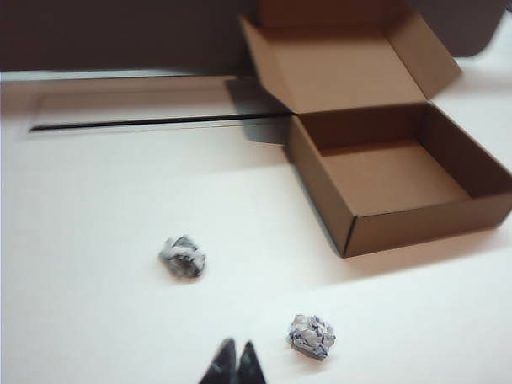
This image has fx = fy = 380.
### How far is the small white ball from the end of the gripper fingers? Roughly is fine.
9in

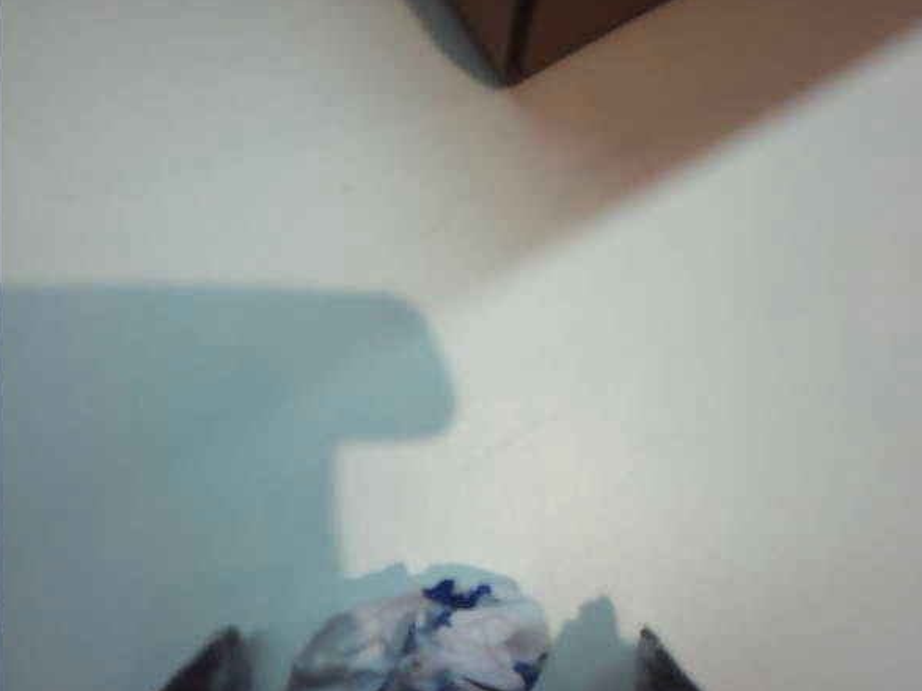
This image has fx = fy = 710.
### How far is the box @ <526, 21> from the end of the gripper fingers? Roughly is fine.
4in

